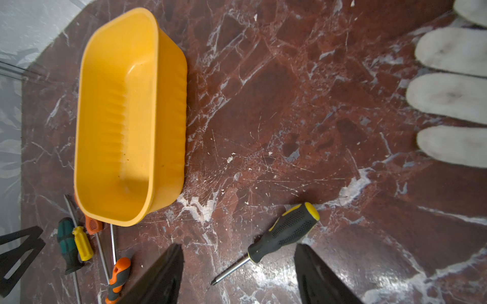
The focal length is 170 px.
**Is the black-and-yellow screwdriver @ <284, 232> left or right of the gripper, and by how much?
Options: 44 millimeters to the right | 44 millimeters to the left**
44 millimeters to the right

**how far is the black-and-yellow screwdriver @ <284, 232> in front of gripper along the direction its pointing
Options: 32 millimeters | 52 millimeters**
52 millimeters

